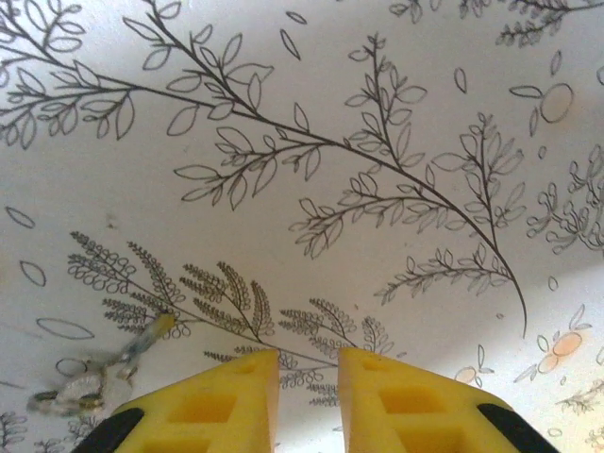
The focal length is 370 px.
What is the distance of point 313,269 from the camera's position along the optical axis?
0.09m

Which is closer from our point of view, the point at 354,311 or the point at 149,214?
the point at 149,214

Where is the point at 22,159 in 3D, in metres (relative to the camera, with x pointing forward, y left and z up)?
(0.063, 0.049, 0.012)

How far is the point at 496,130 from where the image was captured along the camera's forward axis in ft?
0.28

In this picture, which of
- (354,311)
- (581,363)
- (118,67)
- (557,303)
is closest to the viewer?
(118,67)

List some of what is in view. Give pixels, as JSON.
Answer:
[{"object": "ring", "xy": [89, 383]}]

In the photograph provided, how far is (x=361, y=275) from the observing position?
0.09 meters

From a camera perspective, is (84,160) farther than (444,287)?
No

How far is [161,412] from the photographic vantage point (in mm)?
62

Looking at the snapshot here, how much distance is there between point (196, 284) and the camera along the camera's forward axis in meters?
0.08

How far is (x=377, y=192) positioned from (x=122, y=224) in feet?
0.18

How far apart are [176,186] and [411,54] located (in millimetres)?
53

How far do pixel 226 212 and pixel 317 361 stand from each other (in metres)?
0.05

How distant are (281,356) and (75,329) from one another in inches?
1.96

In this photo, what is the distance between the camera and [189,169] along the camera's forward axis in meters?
0.07

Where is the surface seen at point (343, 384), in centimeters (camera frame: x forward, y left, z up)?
(8.8, -0.9, -3.8)

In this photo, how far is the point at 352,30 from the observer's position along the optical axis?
0.223 feet

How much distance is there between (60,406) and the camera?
8.8 cm
